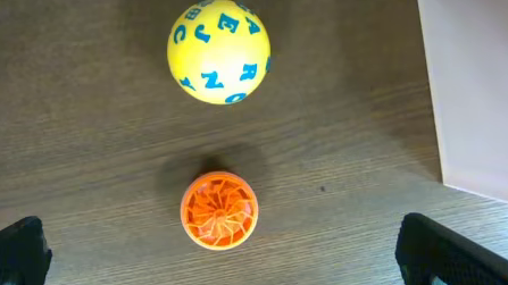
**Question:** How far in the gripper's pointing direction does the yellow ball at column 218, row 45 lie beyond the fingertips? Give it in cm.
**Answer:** 13.3cm

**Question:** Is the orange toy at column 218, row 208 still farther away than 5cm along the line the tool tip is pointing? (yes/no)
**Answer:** yes

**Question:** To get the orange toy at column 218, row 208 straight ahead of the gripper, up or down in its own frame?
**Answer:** down

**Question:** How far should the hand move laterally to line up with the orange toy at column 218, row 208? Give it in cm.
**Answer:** left: 0.5cm

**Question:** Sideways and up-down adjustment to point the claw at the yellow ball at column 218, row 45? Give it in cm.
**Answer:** left: 0.4cm, then up: 1.0cm

